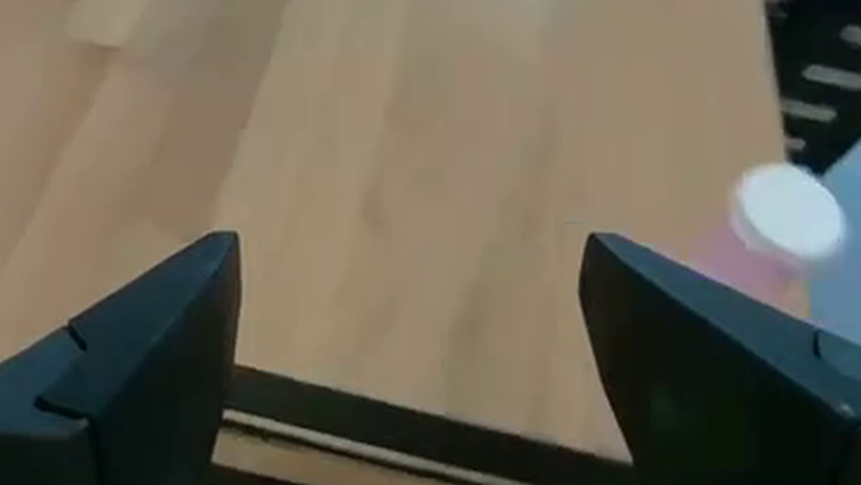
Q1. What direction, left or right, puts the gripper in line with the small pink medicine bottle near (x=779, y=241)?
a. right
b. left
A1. a

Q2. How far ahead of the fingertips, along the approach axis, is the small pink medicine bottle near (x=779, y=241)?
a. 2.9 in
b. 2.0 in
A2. a

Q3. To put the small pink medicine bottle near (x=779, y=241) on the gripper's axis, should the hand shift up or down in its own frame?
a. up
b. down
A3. b

